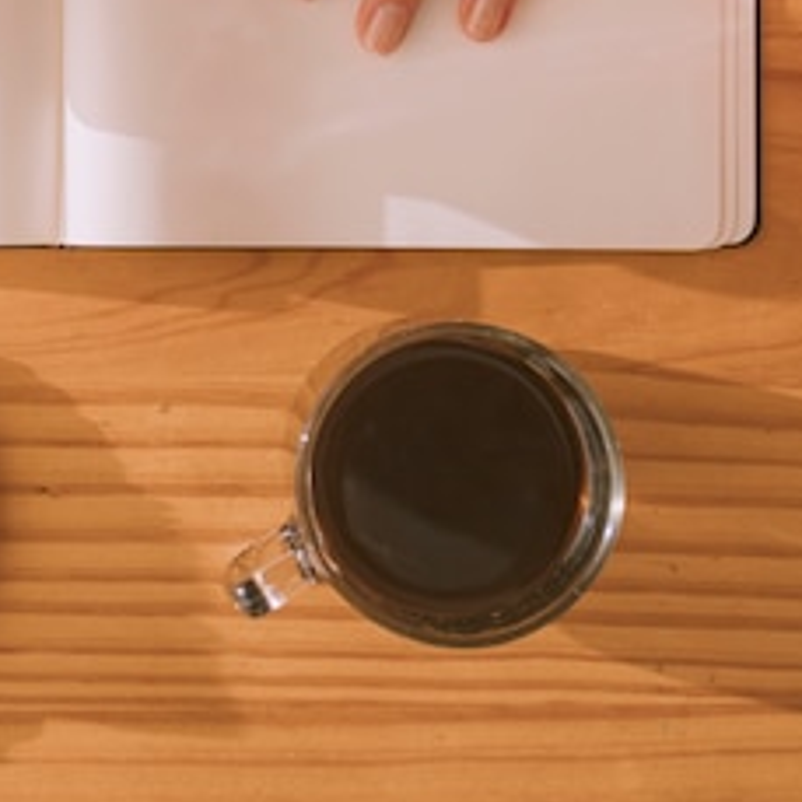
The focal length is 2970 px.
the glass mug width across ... 8.7 centimeters.
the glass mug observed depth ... 79.1 centimeters.
